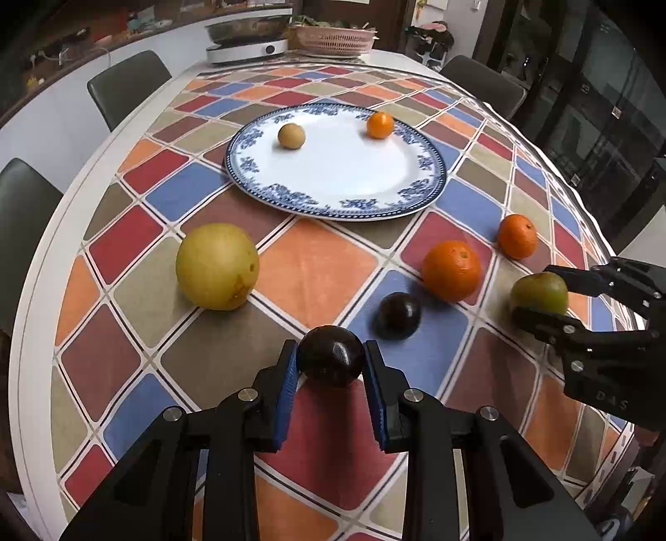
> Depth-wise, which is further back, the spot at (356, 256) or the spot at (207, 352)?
Between the spot at (356, 256) and the spot at (207, 352), the more distant from the lens is the spot at (356, 256).
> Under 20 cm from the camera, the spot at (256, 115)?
Nope
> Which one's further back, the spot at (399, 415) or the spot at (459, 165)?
Of the two, the spot at (399, 415) and the spot at (459, 165), the farther is the spot at (459, 165).
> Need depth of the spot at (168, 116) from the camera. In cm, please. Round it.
The spot at (168, 116) appears at a camera distance of 29 cm.
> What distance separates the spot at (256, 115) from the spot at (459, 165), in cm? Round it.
A straight line from the spot at (256, 115) to the spot at (459, 165) would be 27 cm long.
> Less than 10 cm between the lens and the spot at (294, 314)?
Nope
